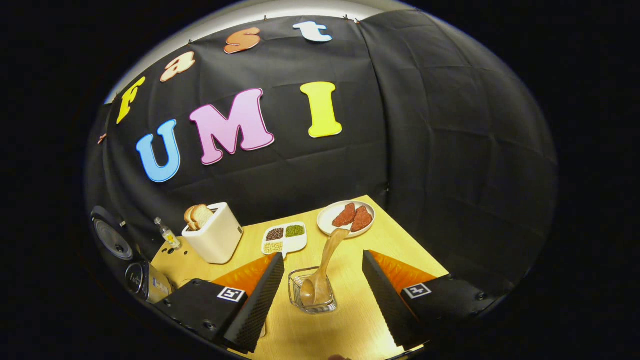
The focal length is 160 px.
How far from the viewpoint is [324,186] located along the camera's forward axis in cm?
80.9

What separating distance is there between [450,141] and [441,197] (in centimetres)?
32.2

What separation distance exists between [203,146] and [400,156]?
40.19 inches

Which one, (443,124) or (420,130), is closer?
(443,124)

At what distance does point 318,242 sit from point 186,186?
2.342 ft

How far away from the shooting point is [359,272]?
33.0 cm

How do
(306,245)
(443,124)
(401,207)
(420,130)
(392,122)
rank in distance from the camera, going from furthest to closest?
(401,207)
(392,122)
(420,130)
(443,124)
(306,245)

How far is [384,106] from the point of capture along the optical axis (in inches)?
30.24

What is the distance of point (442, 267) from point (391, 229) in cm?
22.6

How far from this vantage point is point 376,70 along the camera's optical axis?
0.68 meters

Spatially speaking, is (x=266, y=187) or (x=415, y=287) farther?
(x=266, y=187)

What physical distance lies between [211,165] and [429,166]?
3.475ft

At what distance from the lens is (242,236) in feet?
1.89

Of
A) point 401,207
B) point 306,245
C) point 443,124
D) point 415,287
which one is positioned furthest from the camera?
point 401,207

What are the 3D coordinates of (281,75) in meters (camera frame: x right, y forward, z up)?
(-0.188, 0.581, 0.586)

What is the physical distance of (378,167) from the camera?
2.856 ft

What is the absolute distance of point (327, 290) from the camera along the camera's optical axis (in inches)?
8.82

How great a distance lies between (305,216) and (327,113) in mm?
550

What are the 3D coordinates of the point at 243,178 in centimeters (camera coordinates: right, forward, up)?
(-35.8, 68.1, 2.8)

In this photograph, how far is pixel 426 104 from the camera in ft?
1.82

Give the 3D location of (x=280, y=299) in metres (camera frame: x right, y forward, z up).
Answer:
(-0.097, 0.280, -0.314)

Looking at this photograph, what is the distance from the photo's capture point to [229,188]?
2.202 ft

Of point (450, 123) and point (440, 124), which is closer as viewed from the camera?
point (450, 123)
